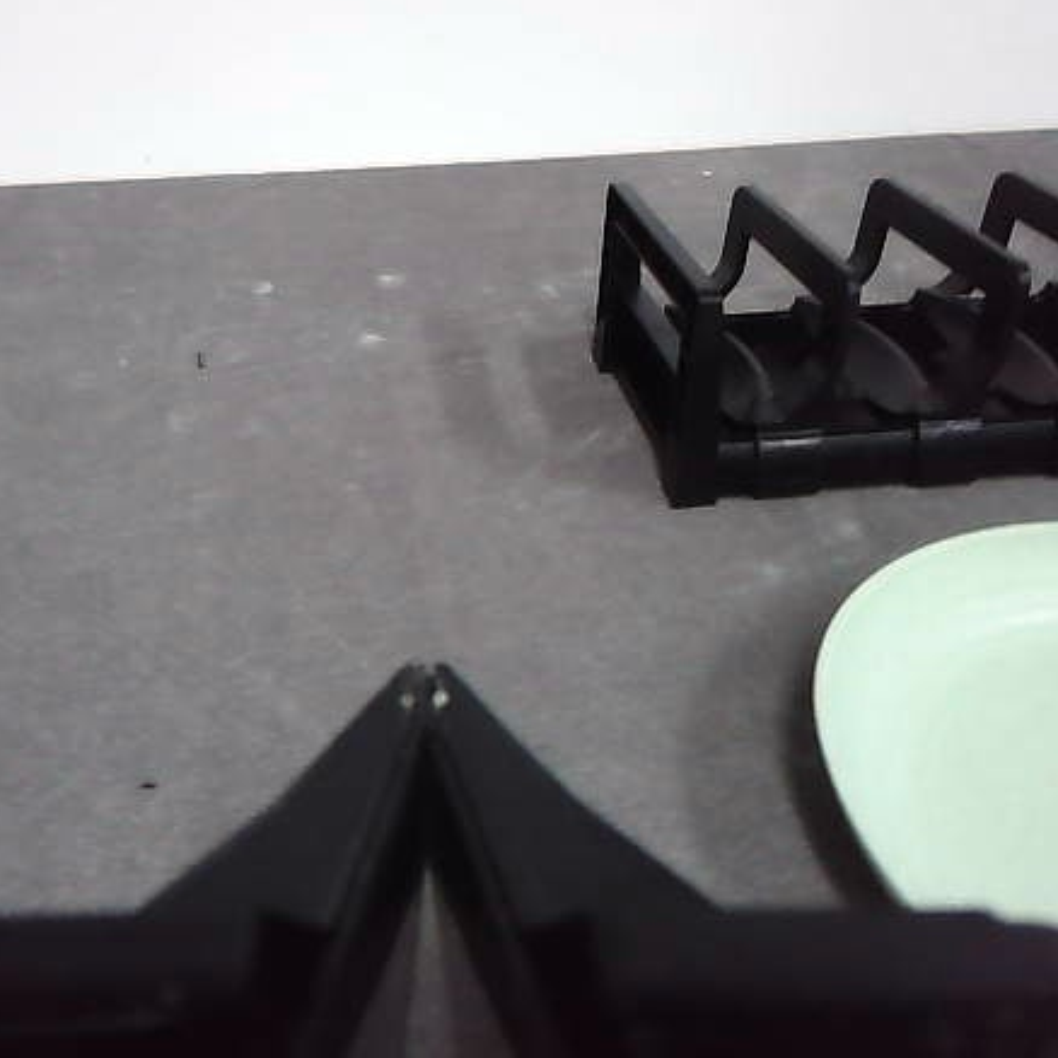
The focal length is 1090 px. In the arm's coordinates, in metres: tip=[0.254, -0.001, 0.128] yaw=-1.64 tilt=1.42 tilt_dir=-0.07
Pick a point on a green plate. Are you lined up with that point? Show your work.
Green plate: at (1022, 745)
Spot straight below the gripper: below the image
Offset right in the image ~ 0.152 m
Offset up in the image ~ 0.109 m
Image right, in the arm's axes = (cos(yaw), sin(yaw)) = (cos(-1.64), sin(-1.64)) = (-0.069, -0.998)
Image up, in the arm's axes = (-sin(yaw), cos(yaw)) = (0.998, -0.069)
Move = offset right * image right + offset up * image up = 0.152 * (-0.069, -0.998) + 0.109 * (0.998, -0.069) = (0.098, -0.159) m
Target = tip + move = (0.254, -0.001) + (0.098, -0.159) = (0.352, -0.160) m
Length of the move = sqrt(0.098**2 + (-0.159)**2) = 0.187 m
Lined up (within 0.02 m)? 0.187 >= 0.02, so no
